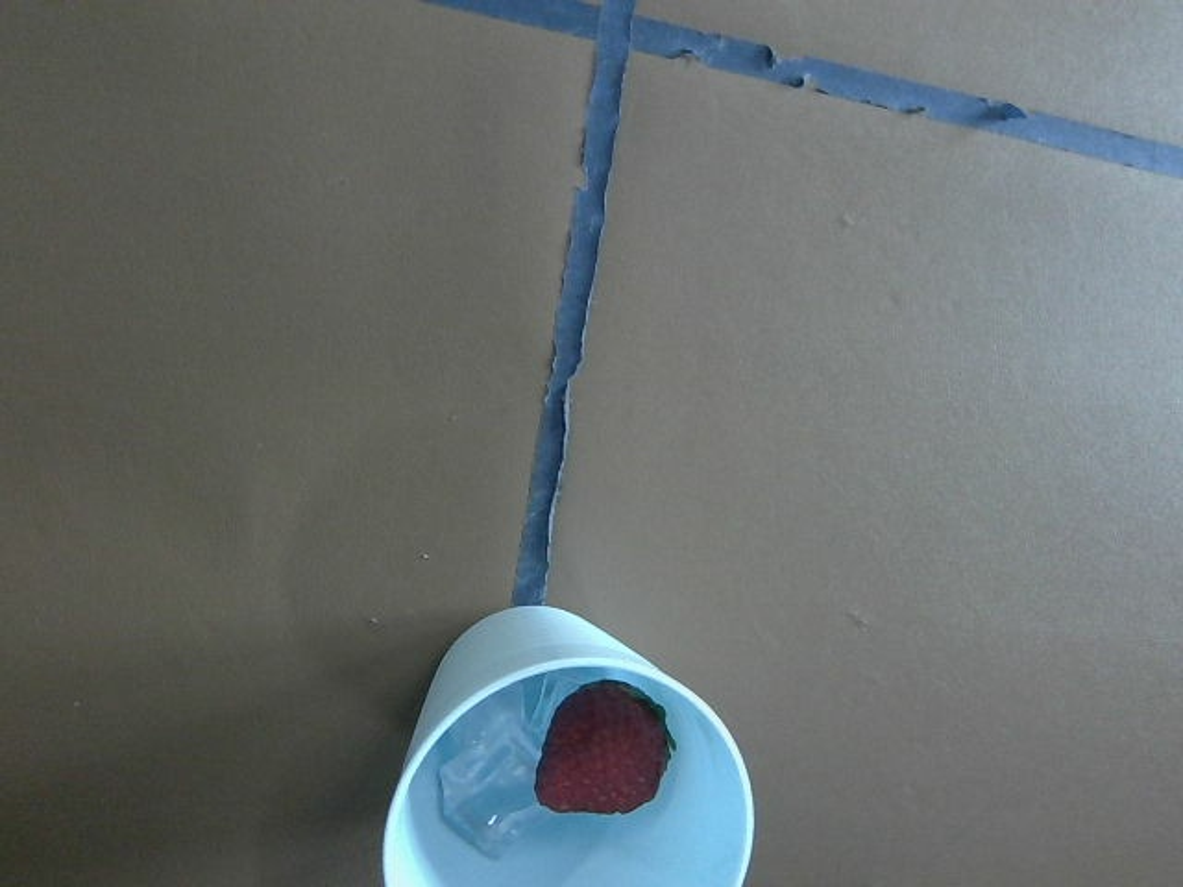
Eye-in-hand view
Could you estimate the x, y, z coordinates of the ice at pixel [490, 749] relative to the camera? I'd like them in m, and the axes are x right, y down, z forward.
[-0.029, 0.085, 0.243]
